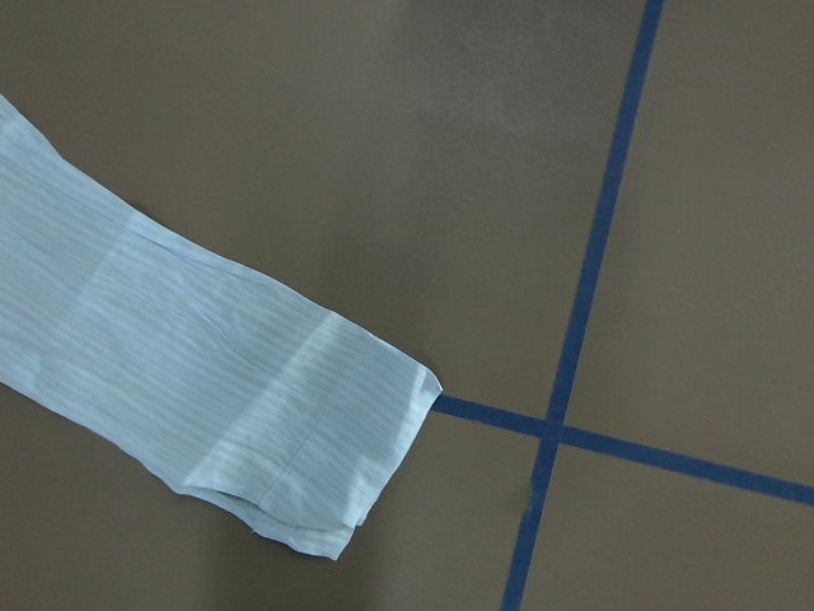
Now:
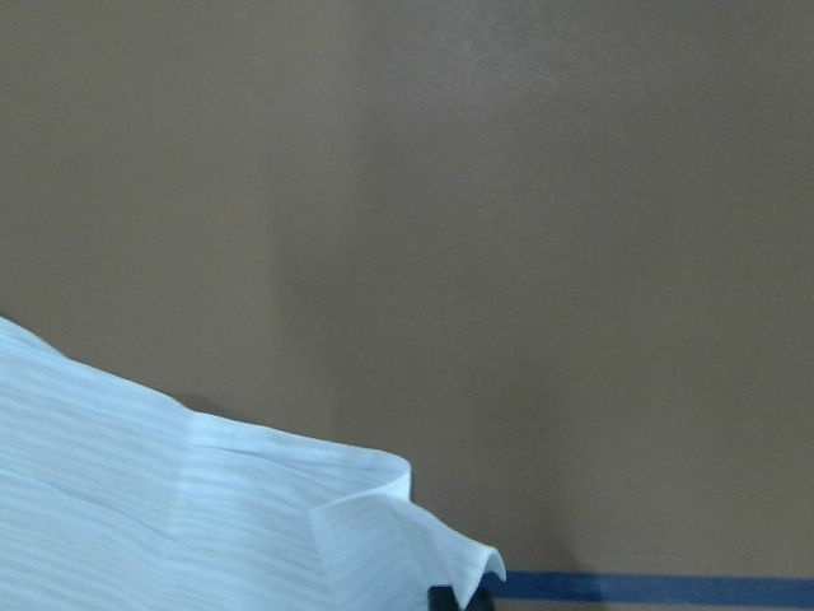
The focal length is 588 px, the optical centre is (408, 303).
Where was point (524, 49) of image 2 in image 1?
[393, 70]
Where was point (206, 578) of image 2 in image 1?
[105, 318]
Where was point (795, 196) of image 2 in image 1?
[506, 189]
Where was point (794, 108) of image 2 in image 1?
[517, 145]
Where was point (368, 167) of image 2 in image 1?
[290, 104]
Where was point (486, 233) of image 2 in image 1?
[344, 160]
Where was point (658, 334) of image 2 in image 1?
[418, 241]
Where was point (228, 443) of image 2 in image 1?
[150, 237]
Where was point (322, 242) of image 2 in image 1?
[249, 136]
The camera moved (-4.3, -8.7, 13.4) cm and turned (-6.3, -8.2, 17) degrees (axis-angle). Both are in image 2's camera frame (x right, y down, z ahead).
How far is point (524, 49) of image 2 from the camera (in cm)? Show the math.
Match in image 1: (393, 70)
Lens distortion: small
Corrected for the turn = (393, 70) rotated by (6.3, 8.2, -17) degrees = (397, -4)
Parallax in x = 397 - 524 = -127 px
Pixels from centre = 397 - 408 = -11 px
Depth = (focal length * move right - pixels from centre * move ahead) / parallax = (588 * (-4.3) - (-11) * 13.4) / (-127) = (-2528.4 - (-147.4)) / (-127) = -2381 / (-127) = 18.7 cm
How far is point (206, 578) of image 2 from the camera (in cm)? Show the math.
Match in image 1: (105, 318)
Lens distortion: small
Corrected for the turn = (105, 318) rotated by (6.3, 8.2, -17) degrees = (212, 326)
Parallax in y = 326 - 578 = -252 px
Pixels from centre = 326 - 303 = 23 px
Depth = (focal length * move down - pixels from centre * move ahead) / parallax = (588 * (-8.7) - 23 * 13.4) / (-252) = (-5115.6 - 308.2) / (-252) = -5423.8 / (-252) = 21.5 cm
